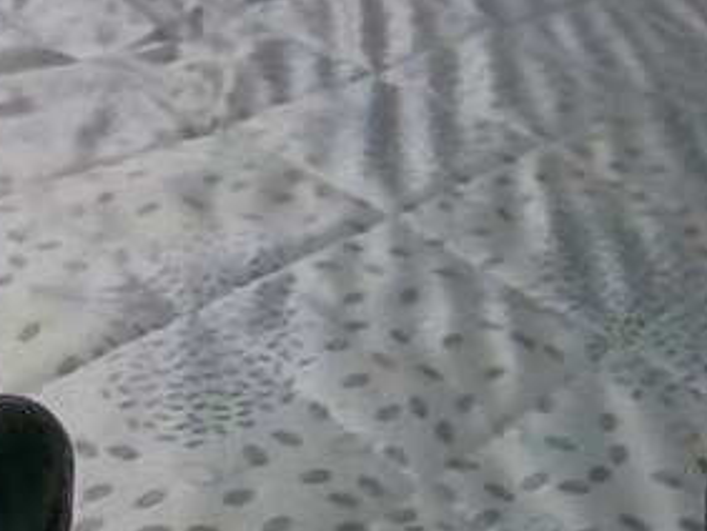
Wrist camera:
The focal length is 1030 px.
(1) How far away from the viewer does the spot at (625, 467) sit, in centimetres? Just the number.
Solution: 29.2
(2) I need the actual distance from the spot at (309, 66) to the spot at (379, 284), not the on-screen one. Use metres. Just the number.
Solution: 0.181
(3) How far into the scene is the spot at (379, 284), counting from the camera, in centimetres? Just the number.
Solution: 35.6
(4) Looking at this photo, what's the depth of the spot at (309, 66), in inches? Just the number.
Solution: 19.8
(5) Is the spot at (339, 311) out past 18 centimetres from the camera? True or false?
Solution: true
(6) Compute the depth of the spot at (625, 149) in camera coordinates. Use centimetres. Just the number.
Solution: 46.3
